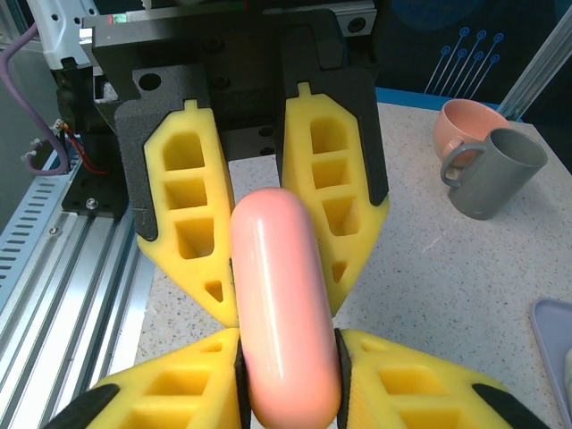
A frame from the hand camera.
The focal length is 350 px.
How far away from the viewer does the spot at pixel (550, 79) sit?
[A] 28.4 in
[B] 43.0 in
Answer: A
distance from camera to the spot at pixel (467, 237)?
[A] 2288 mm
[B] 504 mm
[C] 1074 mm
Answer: B
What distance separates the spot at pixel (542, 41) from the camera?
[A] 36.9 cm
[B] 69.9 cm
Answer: B
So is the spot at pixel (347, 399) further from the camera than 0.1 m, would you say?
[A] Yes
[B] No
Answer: B
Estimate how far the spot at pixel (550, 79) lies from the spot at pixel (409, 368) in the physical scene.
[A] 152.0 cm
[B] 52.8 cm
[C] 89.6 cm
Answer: C
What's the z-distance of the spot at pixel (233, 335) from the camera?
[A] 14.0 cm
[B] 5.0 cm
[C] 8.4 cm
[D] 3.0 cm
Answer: C
